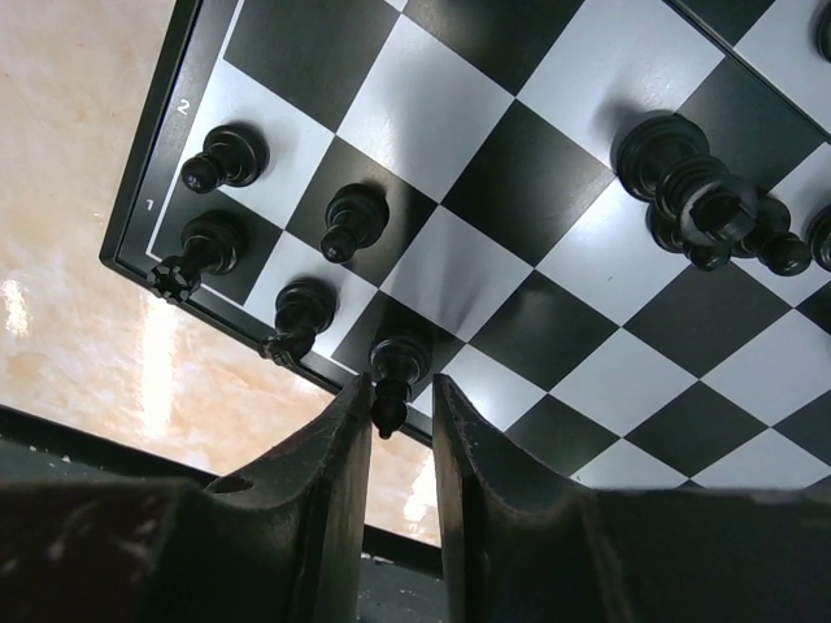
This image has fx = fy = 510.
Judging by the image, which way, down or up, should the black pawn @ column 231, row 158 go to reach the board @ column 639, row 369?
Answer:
down
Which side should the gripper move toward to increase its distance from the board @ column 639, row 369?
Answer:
left
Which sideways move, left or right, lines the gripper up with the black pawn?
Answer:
left
